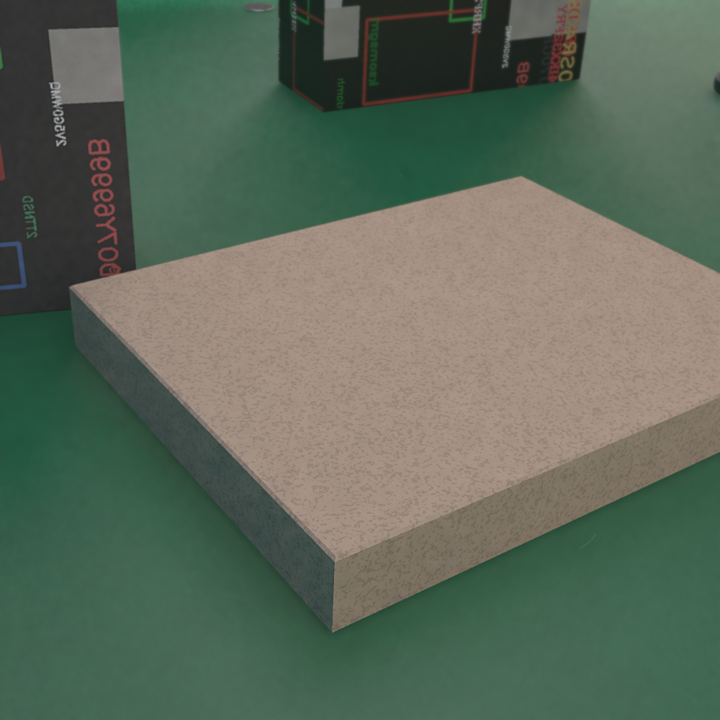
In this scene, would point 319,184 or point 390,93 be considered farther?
point 390,93

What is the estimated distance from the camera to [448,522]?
271 millimetres

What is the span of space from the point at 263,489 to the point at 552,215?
0.658ft

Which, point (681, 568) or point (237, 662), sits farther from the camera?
point (681, 568)

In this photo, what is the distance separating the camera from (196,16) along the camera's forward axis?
757mm

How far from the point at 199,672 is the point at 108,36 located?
205 mm

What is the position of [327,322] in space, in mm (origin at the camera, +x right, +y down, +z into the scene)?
(-10, -12, 347)

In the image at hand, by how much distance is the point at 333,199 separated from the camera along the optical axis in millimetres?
492

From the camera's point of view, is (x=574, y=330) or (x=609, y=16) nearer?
(x=574, y=330)

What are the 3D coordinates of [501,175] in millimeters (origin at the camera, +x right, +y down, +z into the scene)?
(67, -88, 525)

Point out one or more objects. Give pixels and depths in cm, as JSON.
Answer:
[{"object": "coin", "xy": [258, 7], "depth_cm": 77.6}]

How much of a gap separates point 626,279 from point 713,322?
0.120ft

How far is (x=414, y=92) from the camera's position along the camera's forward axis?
0.613 m

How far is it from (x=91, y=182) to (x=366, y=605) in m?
0.185

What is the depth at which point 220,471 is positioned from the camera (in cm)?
29.6

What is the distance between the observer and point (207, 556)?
28.7 centimetres

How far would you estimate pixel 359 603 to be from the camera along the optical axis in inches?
10.44

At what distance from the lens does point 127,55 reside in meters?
0.670
